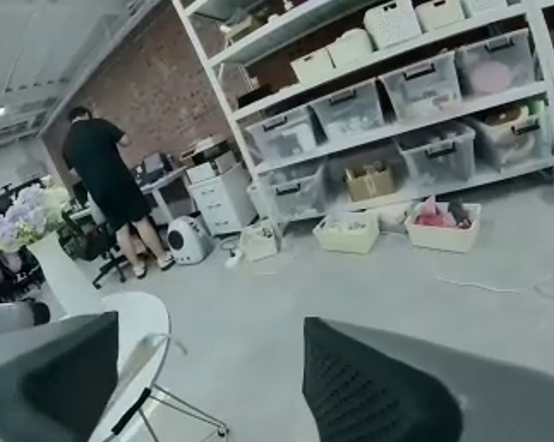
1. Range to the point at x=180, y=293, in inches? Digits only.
69.7
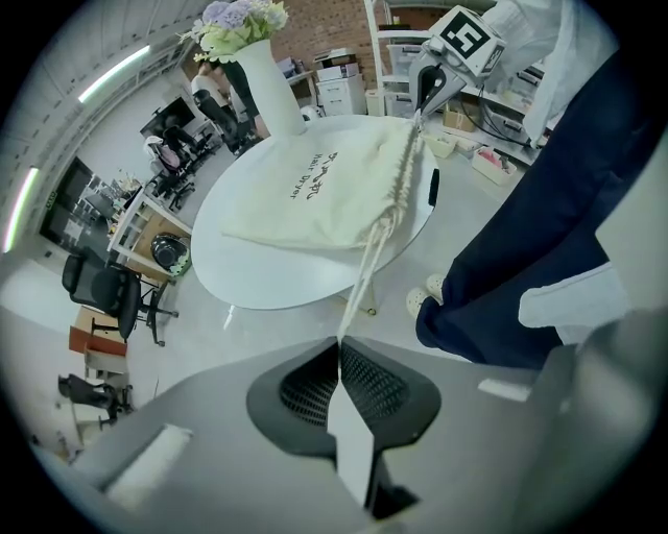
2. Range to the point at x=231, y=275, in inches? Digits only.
6.8
